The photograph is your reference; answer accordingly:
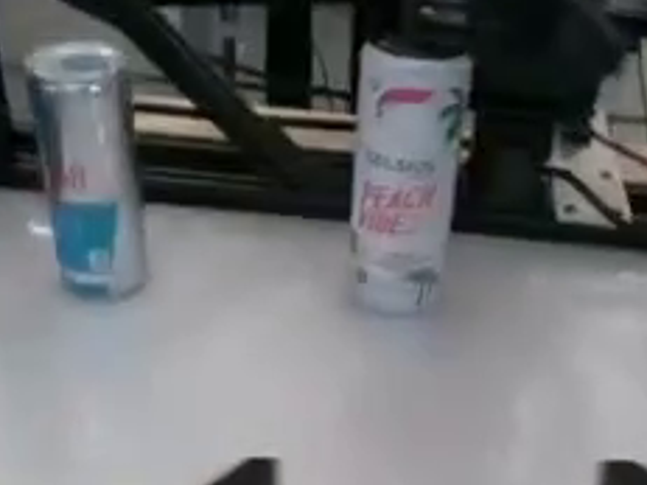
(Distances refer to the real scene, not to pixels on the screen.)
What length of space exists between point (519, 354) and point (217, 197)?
256 mm

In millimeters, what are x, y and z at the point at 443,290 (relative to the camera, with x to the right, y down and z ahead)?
(79, 32, 593)

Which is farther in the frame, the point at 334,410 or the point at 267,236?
the point at 267,236

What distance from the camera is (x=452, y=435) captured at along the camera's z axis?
473 millimetres

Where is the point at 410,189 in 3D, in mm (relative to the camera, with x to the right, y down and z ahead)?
(49, -28, 512)

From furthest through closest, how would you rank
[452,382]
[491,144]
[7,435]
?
[491,144], [452,382], [7,435]

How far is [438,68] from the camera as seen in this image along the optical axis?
0.476 meters

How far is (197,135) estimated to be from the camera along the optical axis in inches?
28.07

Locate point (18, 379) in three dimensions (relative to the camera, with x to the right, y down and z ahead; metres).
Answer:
(-0.166, 0.075, 0.496)

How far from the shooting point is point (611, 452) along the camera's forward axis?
0.464m

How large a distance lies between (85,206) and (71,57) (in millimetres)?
82

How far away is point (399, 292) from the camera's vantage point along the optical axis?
1.803 feet

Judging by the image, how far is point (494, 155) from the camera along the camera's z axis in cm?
62.2

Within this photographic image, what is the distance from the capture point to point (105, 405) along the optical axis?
1.579ft

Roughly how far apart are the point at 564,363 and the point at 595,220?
0.487 ft

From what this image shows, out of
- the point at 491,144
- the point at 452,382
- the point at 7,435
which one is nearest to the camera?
the point at 7,435

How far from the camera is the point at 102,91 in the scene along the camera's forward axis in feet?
1.671

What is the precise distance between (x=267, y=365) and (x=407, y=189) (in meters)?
0.127

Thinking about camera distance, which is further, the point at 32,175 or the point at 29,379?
the point at 32,175

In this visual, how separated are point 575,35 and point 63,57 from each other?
0.927ft

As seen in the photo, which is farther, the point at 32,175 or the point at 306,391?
the point at 32,175

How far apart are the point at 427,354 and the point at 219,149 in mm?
255

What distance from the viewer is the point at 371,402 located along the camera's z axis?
0.494m
